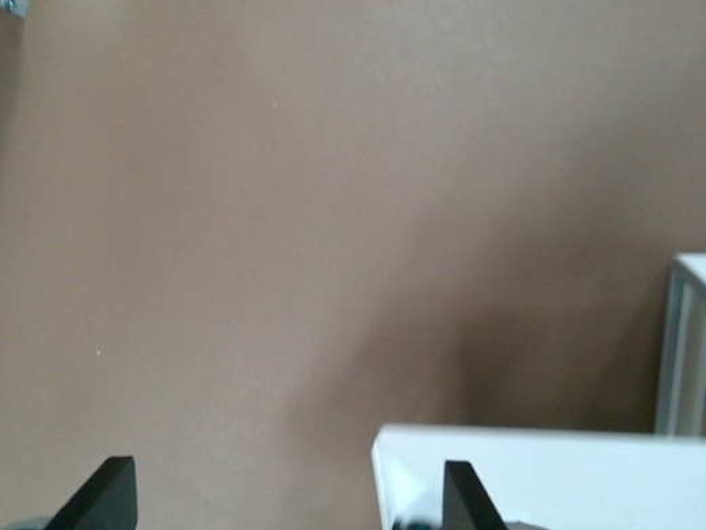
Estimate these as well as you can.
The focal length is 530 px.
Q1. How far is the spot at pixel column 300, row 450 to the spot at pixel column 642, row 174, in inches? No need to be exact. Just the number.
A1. 15

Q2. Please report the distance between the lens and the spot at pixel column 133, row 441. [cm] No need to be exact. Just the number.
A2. 57

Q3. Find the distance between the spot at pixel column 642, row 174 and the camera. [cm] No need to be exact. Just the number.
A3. 39

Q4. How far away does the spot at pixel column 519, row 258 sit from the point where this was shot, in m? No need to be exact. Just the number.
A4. 0.43

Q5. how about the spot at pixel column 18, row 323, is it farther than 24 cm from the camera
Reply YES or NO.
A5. YES

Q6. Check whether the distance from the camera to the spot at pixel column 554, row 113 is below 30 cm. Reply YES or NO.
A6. NO

